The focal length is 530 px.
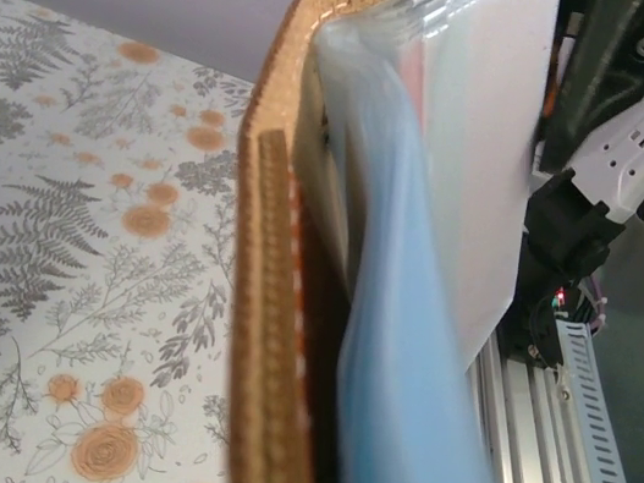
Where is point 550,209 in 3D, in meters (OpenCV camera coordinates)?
(0.220, -0.031, 0.489)

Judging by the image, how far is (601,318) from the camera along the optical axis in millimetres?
580

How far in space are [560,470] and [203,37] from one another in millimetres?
691

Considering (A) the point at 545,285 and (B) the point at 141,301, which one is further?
(A) the point at 545,285

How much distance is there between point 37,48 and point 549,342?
65.4 centimetres

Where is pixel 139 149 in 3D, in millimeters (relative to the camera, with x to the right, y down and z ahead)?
(-187, -95, 569)

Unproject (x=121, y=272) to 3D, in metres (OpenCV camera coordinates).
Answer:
(-0.167, 0.026, 0.462)

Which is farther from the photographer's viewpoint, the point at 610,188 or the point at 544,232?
the point at 544,232

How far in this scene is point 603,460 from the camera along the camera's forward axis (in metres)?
0.459

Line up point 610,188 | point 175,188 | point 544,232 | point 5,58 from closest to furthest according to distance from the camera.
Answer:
point 610,188 < point 544,232 < point 175,188 < point 5,58

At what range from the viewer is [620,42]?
0.115 metres

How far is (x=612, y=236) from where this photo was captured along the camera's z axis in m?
0.464

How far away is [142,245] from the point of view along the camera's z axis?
487mm

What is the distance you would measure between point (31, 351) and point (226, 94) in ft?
1.306

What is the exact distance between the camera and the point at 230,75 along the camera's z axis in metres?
0.716

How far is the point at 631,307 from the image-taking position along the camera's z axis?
2.049 ft

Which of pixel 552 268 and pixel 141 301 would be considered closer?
pixel 141 301

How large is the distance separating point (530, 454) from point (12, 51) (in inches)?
26.65

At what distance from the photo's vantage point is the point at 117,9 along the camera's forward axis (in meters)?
0.750

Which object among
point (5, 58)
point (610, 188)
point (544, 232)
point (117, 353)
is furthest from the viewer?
point (5, 58)

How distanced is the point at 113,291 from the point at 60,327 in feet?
0.157

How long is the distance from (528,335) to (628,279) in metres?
0.248

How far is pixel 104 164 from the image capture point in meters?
0.540
